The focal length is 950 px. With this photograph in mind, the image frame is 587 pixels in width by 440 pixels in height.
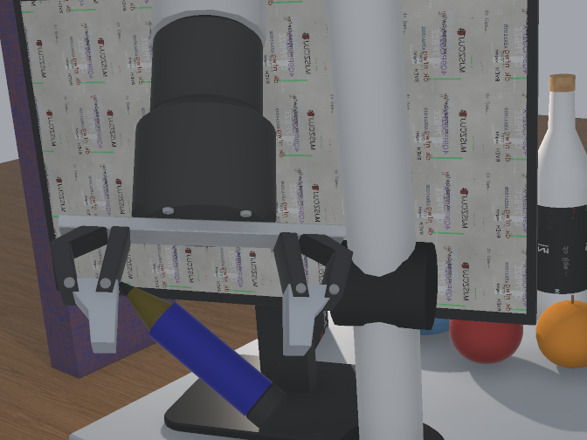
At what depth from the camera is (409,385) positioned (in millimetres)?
812

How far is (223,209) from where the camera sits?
0.418m

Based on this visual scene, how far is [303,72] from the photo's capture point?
0.896 metres

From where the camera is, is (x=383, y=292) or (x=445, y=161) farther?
(x=445, y=161)

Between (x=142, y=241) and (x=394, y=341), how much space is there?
0.401m

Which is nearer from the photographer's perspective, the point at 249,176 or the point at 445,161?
the point at 249,176

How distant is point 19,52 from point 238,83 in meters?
2.255

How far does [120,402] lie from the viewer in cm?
262.3

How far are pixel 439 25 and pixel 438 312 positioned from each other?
27.5cm

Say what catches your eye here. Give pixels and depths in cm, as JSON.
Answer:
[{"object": "marker", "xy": [207, 356], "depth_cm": 40.9}, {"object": "bottle", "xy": [563, 203], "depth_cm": 111.5}]

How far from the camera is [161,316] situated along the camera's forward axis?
16.21 inches

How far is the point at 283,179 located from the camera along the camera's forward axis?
3.073 ft

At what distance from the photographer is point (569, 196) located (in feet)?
3.649

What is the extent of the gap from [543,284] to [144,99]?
21.08 inches

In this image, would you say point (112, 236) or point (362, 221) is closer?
point (112, 236)

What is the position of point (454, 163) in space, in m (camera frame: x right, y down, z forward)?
(0.149, -0.052, 0.872)

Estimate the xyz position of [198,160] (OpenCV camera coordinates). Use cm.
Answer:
(-4.1, -2.6, 41.4)

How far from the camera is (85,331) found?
2.777m
